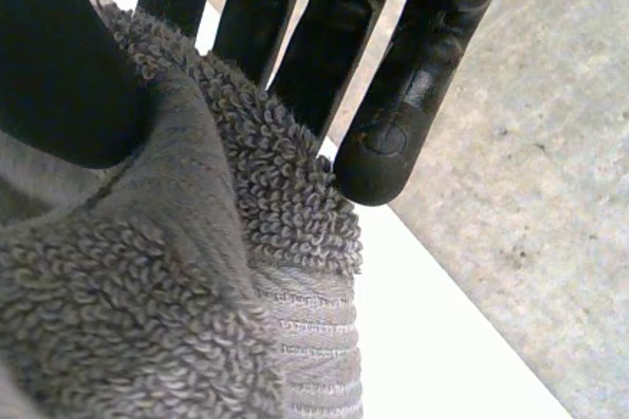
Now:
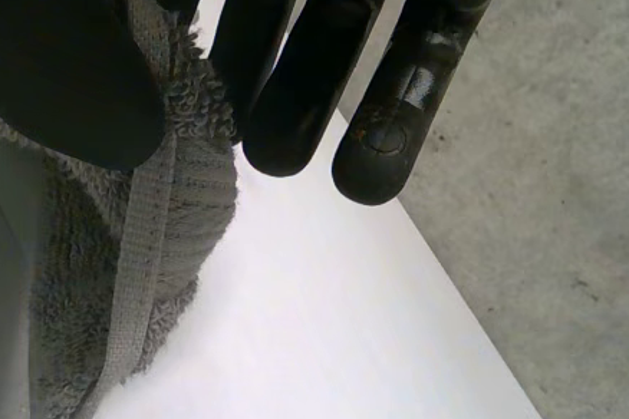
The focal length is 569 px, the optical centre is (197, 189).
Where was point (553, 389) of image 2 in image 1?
out of view
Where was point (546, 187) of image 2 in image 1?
out of view
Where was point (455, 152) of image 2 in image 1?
[540, 268]
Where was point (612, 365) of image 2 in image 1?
out of view
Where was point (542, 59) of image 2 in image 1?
[618, 170]
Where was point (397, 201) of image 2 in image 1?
[485, 322]
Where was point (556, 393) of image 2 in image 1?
out of view
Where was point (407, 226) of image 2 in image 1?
[501, 350]
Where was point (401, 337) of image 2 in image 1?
out of view
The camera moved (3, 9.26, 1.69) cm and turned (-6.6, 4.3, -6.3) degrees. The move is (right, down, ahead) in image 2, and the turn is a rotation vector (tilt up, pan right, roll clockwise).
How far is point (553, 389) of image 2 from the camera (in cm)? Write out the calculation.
Same point in image 1: out of view, so can't triangulate
Depth ~ 59.3 cm
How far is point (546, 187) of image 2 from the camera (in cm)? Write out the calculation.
Same point in image 1: out of view, so can't triangulate
Depth ~ 58.0 cm
